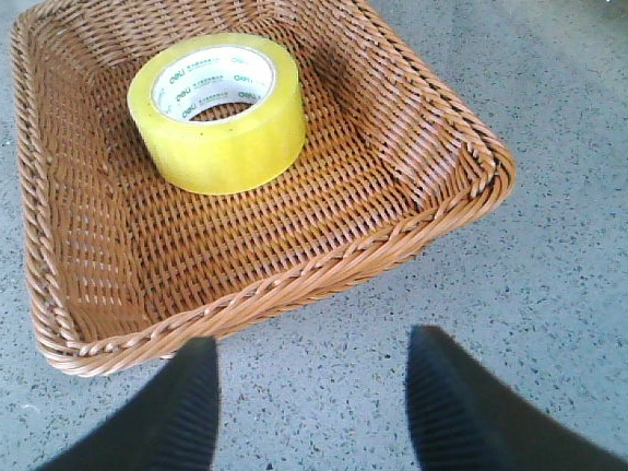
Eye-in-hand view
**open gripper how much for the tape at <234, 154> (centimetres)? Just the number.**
10

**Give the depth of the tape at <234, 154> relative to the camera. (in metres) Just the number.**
0.32

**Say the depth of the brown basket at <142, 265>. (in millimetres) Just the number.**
323

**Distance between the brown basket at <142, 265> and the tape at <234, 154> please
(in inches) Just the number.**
3

